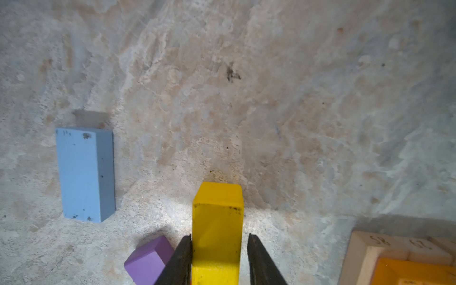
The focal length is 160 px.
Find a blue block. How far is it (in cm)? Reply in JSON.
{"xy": [84, 144], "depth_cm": 10.2}
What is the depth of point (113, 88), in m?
0.109
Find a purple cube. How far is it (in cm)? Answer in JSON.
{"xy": [144, 264], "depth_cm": 11.5}
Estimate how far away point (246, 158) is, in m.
0.110
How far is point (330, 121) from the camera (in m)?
0.101
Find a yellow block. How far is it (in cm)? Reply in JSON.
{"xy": [219, 200], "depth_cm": 8.7}
